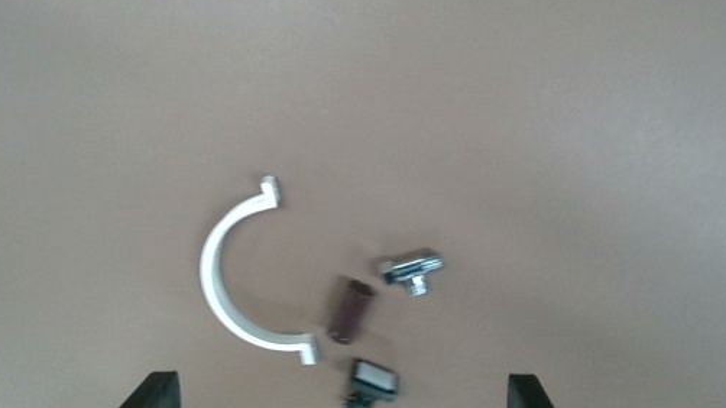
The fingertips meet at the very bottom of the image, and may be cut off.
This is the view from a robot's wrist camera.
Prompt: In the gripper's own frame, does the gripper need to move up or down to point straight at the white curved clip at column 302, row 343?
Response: Down

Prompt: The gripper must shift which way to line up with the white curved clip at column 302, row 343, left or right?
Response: Left

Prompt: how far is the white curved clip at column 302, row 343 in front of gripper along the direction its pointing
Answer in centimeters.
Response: 40.6 cm

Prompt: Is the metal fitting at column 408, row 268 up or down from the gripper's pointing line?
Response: Down

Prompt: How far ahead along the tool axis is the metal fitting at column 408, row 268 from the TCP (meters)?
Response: 0.393 m

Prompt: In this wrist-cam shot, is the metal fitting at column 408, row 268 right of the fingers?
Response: Yes

